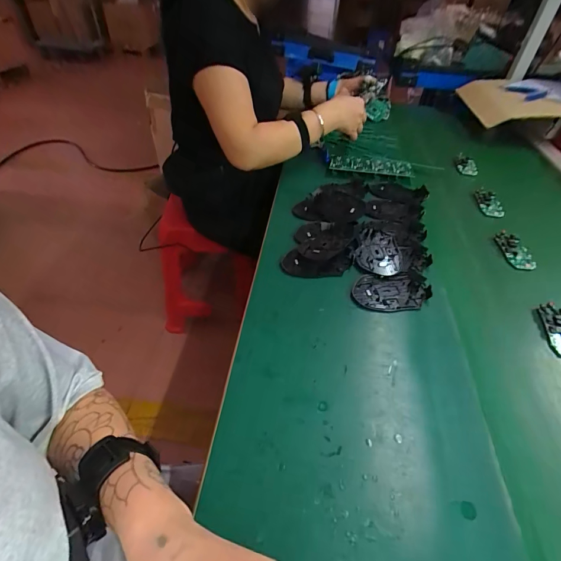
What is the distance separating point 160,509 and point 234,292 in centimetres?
117.2

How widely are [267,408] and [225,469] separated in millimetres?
77

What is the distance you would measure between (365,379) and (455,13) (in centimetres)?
189.2

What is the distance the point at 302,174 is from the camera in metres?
0.736

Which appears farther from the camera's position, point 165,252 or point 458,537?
point 165,252

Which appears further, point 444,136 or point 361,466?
point 444,136

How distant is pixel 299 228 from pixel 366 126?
0.561m

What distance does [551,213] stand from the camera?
2.646 feet

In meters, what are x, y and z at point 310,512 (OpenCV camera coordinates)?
(0.028, 0.215, 0.307)

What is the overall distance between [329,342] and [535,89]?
1.064 metres

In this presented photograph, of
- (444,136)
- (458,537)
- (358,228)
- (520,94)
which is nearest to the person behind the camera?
(458,537)

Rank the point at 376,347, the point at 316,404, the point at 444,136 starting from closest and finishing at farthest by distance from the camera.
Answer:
the point at 316,404 → the point at 376,347 → the point at 444,136

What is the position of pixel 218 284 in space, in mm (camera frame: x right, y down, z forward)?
(-267, 19, 1412)

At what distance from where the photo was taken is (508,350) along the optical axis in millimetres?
449

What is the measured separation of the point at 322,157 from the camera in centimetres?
78.0

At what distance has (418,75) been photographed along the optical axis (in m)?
1.255

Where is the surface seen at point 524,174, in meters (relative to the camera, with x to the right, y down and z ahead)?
(0.641, -0.277, 0.868)

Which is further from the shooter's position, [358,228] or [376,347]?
[358,228]

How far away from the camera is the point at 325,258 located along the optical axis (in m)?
0.538

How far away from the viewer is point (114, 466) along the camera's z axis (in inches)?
10.36

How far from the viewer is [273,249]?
578mm

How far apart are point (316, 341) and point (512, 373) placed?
0.835ft

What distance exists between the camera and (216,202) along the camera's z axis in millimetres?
925
